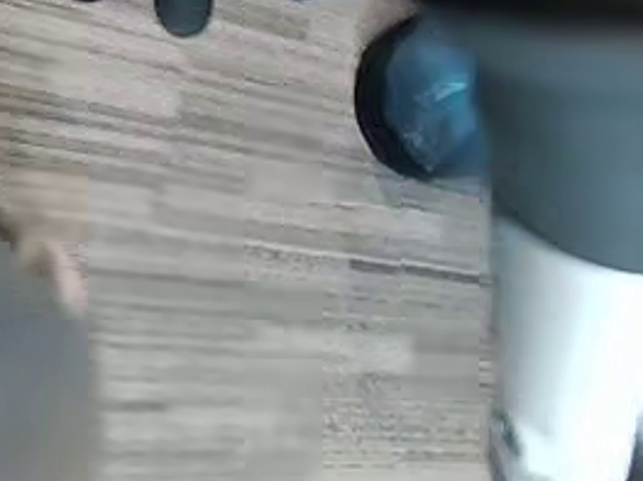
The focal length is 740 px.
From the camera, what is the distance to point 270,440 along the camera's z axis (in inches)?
27.44

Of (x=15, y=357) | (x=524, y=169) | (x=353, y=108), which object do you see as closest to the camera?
(x=524, y=169)

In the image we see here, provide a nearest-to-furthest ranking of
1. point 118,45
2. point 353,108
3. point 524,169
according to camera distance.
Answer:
1. point 524,169
2. point 118,45
3. point 353,108

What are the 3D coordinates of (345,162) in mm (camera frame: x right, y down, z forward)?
(24, -80, 745)

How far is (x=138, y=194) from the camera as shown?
2.077 ft

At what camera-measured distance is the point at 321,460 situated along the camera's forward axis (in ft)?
2.376

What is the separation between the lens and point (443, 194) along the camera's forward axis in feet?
2.665

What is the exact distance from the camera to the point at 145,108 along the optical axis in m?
0.638

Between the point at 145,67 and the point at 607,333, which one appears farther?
the point at 145,67

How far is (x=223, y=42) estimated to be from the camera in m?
0.678

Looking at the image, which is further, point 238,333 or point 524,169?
point 238,333

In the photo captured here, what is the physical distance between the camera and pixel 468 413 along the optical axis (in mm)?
824

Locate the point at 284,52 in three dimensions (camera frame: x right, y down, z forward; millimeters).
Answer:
(-36, -186, 711)

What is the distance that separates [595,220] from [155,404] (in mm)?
620

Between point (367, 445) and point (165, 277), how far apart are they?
0.870 feet

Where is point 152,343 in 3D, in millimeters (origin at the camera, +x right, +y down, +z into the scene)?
(-144, 85, 639)

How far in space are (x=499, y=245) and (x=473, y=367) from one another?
0.783 m

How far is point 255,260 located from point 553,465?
0.618 meters

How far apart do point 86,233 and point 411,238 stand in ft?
1.113

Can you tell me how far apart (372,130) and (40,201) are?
33.2 centimetres

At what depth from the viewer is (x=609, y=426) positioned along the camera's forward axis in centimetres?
7.2

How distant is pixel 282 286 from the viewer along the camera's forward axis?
2.312 ft

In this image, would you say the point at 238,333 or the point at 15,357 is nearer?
the point at 15,357
